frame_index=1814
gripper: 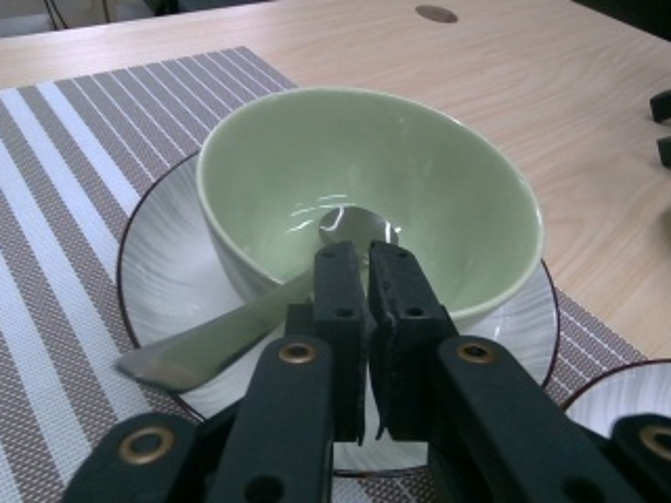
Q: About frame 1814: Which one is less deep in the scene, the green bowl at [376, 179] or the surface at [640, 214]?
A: The green bowl at [376, 179].
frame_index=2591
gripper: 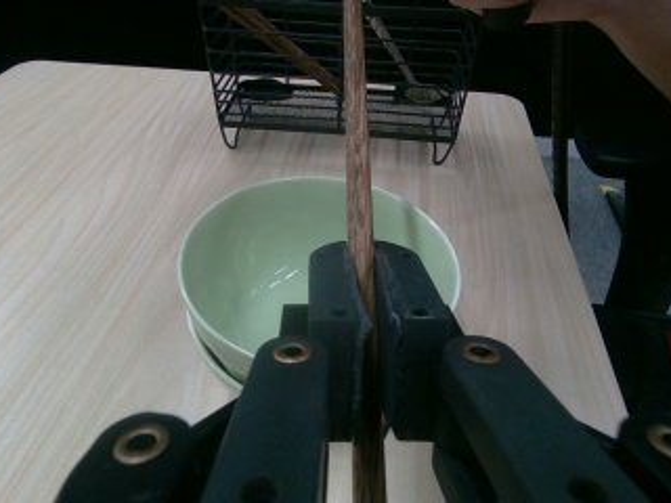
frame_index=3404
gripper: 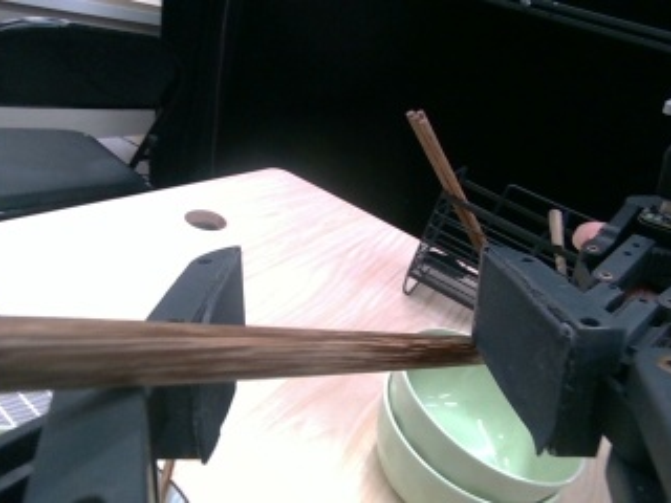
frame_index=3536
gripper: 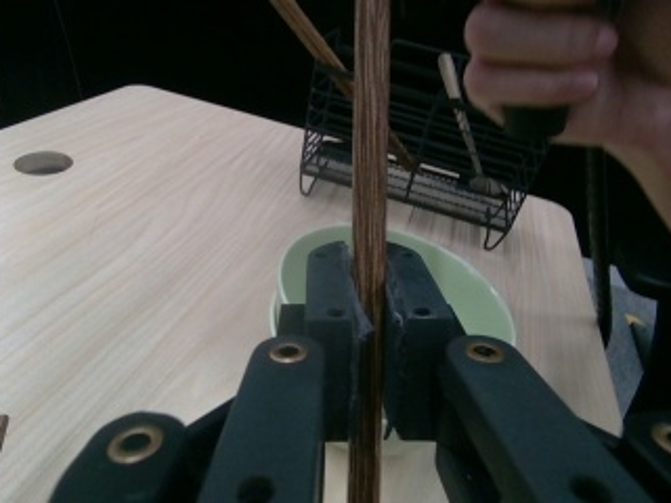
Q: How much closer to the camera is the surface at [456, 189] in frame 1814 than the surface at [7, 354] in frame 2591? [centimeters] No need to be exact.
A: 5 centimeters.
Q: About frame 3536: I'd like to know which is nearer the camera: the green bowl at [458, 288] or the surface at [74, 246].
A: The green bowl at [458, 288].
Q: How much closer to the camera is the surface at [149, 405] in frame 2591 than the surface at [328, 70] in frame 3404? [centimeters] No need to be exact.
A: 102 centimeters.
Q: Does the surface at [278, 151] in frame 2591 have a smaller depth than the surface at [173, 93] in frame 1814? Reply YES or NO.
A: NO.
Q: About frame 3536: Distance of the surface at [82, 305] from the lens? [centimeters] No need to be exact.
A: 29 centimeters.
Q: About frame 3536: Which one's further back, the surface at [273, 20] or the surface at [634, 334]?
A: The surface at [634, 334].
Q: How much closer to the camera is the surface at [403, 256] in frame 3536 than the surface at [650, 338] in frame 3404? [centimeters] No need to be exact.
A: 7 centimeters.
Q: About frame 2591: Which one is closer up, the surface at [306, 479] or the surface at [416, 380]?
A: The surface at [306, 479].
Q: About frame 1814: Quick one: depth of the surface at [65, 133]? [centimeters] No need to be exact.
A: 26 centimeters.
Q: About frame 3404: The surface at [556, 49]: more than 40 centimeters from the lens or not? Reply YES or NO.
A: YES.
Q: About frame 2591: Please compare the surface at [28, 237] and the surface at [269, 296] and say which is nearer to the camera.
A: The surface at [269, 296].
